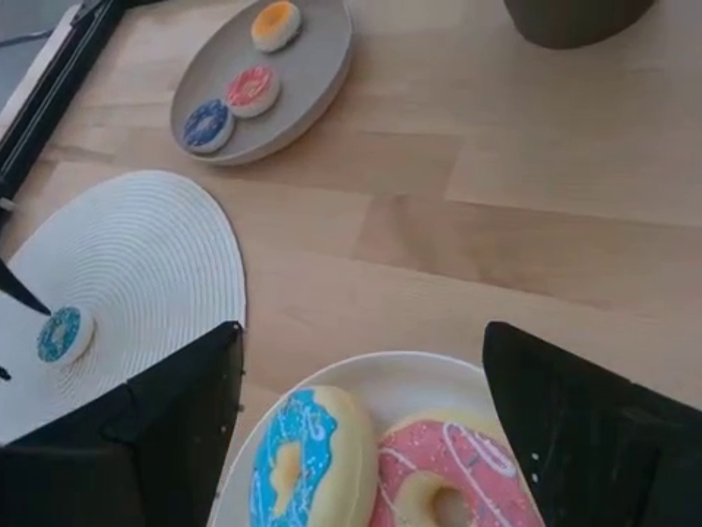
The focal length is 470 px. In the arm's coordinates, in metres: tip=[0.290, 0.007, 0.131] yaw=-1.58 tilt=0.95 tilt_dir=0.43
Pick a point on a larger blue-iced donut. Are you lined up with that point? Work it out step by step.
Larger blue-iced donut: at (313, 483)
Going straight down, the gripper lands at: (510, 424)
Error right in the image: about -0.070 m
Error up in the image: about -0.027 m
Image right, in the arm's axes = (cos(yaw), sin(yaw)) = (cos(-1.58), sin(-1.58)) = (-0.009, -1.000)
Image up, in the arm's axes = (-sin(yaw), cos(yaw)) = (1.000, -0.009)
Move = error right * image right + error up * image up = -0.070 * (-0.009, -1.000) + (-0.027) * (1.000, -0.009) = (-0.026, 0.070) m
Goal = tip + move = (0.290, 0.007) + (-0.026, 0.070) = (0.264, 0.077) m
Length of the move = sqrt((-0.026)^2 + 0.070^2) = 0.075 m
Lined up (within 0.02 m)? 0.075 >= 0.02, so no
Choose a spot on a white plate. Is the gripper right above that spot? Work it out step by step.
White plate: at (408, 382)
Going straight down, the gripper lands at: (510, 424)
Error right in the image: about -0.043 m
Error up in the image: about 0.022 m
Image right, in the arm's axes = (cos(yaw), sin(yaw)) = (cos(-1.58), sin(-1.58)) = (-0.009, -1.000)
Image up, in the arm's axes = (-sin(yaw), cos(yaw)) = (1.000, -0.009)
Move = error right * image right + error up * image up = -0.043 * (-0.009, -1.000) + 0.022 * (1.000, -0.009) = (0.022, 0.043) m
Goal = tip + move = (0.290, 0.007) + (0.022, 0.043) = (0.312, 0.050) m
Length of the move = sqrt(0.022^2 + 0.043^2) = 0.048 m
Lined up (within 0.02 m)? 0.048 >= 0.02, so no
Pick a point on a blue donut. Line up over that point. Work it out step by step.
Blue donut: at (209, 117)
Going straight down, the gripper lands at: (510, 424)
Error right in the image: about -0.206 m
Error up in the image: about 0.266 m
Image right, in the arm's axes = (cos(yaw), sin(yaw)) = (cos(-1.58), sin(-1.58)) = (-0.009, -1.000)
Image up, in the arm's axes = (-sin(yaw), cos(yaw)) = (1.000, -0.009)
Move = error right * image right + error up * image up = -0.206 * (-0.009, -1.000) + 0.266 * (1.000, -0.009) = (0.268, 0.204) m
Goal = tip + move = (0.290, 0.007) + (0.268, 0.204) = (0.558, 0.211) m
Length of the move = sqrt(0.268^2 + 0.204^2) = 0.337 m
Lined up before the move (within 0.02 m)? 0.337 >= 0.02, so no
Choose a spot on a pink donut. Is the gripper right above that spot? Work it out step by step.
Pink donut: at (438, 456)
Going straight down, the gripper lands at: (510, 424)
Error right in the image: about -0.026 m
Error up in the image: about -0.015 m
Image right, in the arm's axes = (cos(yaw), sin(yaw)) = (cos(-1.58), sin(-1.58)) = (-0.009, -1.000)
Image up, in the arm's axes = (-sin(yaw), cos(yaw)) = (1.000, -0.009)
Move = error right * image right + error up * image up = -0.026 * (-0.009, -1.000) + (-0.015) * (1.000, -0.009) = (-0.015, 0.026) m
Goal = tip + move = (0.290, 0.007) + (-0.015, 0.026) = (0.275, 0.033) m
Length of the move = sqrt((-0.015)^2 + 0.026^2) = 0.030 m
Lined up (within 0.02 m)? 0.030 >= 0.02, so no
